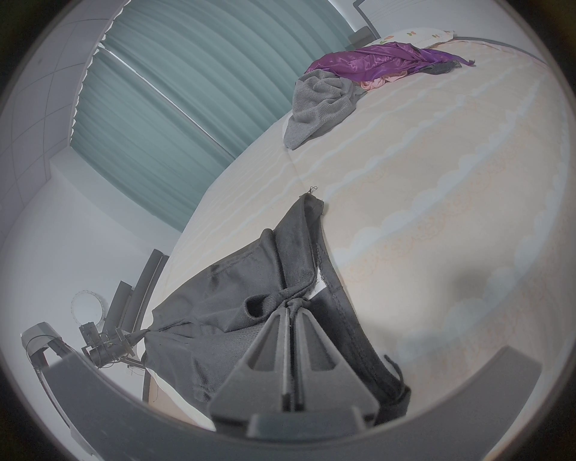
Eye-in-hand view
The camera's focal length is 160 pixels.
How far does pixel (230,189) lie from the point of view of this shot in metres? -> Approximately 0.551 m.
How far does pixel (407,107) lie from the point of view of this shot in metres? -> Approximately 0.153 m.
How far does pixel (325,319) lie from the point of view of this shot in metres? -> Approximately 0.095 m.
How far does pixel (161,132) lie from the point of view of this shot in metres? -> Approximately 1.204 m.
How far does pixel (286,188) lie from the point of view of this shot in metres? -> Approximately 0.243 m.
